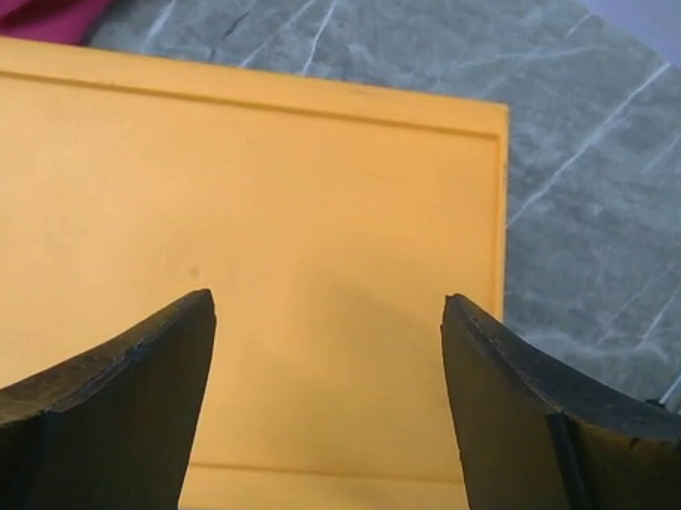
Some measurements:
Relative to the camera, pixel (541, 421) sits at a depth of 7.3 centimeters.
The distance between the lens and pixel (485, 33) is 40.9 centimeters.
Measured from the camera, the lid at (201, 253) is 21.8 centimeters away.
